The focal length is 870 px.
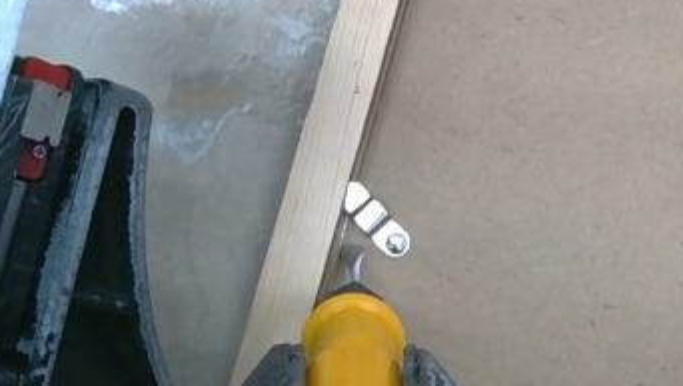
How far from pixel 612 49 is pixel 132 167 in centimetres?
13.6

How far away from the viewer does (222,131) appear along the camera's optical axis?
23.9 centimetres

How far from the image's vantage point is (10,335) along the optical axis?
14.1cm

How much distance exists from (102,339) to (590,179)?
13.1cm

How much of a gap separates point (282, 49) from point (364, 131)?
0.106ft

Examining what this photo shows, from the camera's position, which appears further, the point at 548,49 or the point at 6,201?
the point at 548,49

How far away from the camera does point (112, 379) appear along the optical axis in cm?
16.5

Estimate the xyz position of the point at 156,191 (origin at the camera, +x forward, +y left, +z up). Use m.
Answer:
(0.238, 0.050, 0.000)

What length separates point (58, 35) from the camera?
0.806 ft

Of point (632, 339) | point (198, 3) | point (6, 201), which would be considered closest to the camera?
point (6, 201)

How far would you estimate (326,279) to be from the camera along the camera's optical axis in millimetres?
234

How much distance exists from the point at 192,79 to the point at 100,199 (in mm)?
93

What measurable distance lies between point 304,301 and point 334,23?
0.250 feet

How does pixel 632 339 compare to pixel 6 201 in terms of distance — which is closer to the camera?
pixel 6 201

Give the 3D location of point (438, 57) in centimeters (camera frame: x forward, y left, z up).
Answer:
(23.5, -2.6, 3.7)

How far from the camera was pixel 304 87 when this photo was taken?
0.783 feet

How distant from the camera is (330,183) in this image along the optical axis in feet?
0.771

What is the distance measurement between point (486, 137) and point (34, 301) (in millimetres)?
128

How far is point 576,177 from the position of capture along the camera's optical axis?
22.7 cm

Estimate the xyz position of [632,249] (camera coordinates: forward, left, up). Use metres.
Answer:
(0.224, -0.076, -0.015)

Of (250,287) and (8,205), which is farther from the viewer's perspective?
(250,287)

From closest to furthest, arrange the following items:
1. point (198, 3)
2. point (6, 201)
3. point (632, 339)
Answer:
point (6, 201)
point (632, 339)
point (198, 3)

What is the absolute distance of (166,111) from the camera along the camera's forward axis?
0.791ft
